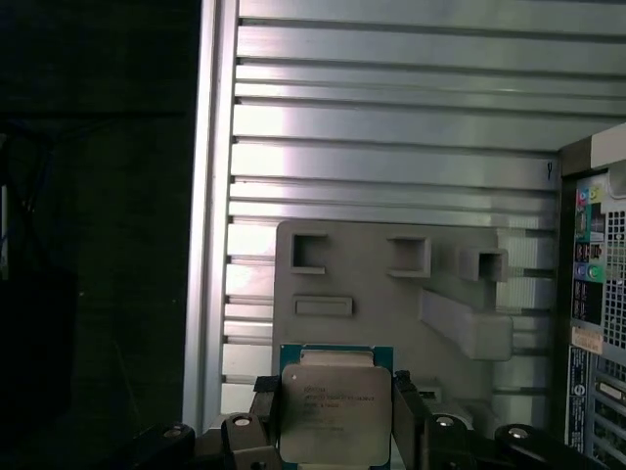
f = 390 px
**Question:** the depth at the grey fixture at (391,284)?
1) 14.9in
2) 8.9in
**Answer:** 1)

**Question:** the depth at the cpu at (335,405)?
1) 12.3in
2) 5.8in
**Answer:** 2)

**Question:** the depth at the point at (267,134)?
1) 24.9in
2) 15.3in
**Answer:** 2)

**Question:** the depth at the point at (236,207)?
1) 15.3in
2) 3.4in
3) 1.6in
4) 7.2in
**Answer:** 1)

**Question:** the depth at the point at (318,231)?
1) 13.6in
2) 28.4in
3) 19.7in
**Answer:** 1)

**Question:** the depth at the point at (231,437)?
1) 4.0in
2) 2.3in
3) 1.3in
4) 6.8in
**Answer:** 1)

